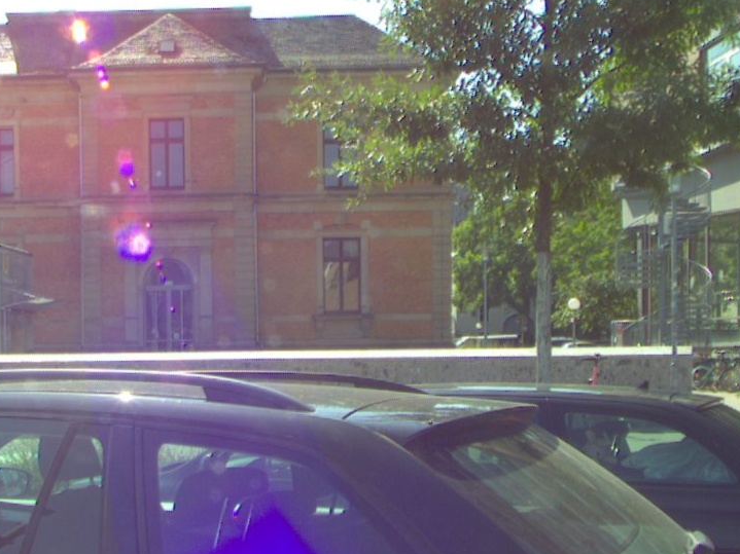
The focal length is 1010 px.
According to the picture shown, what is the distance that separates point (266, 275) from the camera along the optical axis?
36127 millimetres

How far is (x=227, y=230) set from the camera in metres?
35.3

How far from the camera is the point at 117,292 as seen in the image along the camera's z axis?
34622mm

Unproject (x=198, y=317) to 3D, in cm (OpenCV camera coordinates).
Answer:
(-603, 133, 3494)

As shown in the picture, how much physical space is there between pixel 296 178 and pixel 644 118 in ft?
97.7

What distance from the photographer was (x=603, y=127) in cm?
694

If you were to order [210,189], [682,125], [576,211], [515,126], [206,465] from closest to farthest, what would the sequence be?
1. [206,465]
2. [682,125]
3. [515,126]
4. [576,211]
5. [210,189]

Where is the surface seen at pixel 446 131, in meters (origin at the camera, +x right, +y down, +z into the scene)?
(0.52, -1.01, 7.70)

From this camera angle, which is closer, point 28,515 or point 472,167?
point 28,515

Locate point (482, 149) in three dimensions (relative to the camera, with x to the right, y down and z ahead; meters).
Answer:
(0.80, -0.90, 7.95)

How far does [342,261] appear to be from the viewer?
121 feet

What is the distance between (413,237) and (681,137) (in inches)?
1174

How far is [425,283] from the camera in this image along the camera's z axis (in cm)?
3689

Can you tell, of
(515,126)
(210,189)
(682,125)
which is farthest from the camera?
(210,189)

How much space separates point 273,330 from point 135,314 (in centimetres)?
494

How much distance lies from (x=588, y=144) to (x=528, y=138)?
2.53ft

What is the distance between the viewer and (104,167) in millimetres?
34877

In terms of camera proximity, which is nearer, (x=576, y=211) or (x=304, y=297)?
(x=576, y=211)

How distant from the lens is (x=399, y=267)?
36801mm

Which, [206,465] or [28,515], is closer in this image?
[206,465]

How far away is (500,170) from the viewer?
7579mm

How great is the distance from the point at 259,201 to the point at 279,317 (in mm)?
3982

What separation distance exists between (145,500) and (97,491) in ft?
1.43
